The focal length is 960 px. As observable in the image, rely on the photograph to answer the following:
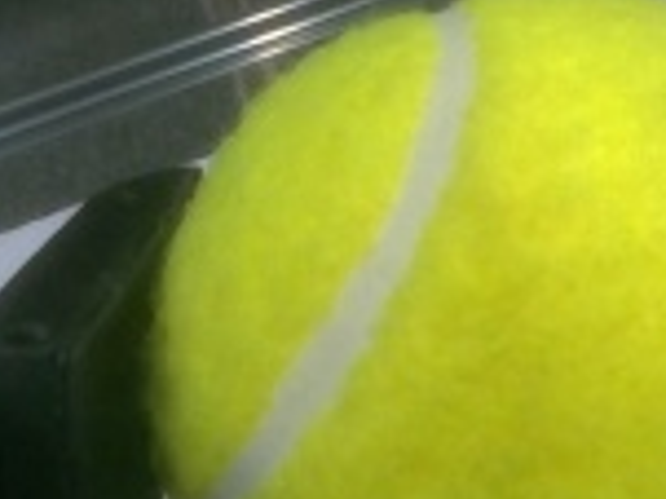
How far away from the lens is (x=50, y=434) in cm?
6.8

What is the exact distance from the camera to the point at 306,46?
1.239 metres

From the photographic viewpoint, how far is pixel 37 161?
119.4 cm

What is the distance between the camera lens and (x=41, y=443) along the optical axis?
69mm

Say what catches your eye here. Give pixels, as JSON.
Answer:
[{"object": "tennis ball", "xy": [553, 351]}]

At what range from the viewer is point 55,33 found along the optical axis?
1312 millimetres

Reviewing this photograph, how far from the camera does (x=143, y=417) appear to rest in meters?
0.080

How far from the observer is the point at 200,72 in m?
1.228

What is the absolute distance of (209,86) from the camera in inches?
48.08
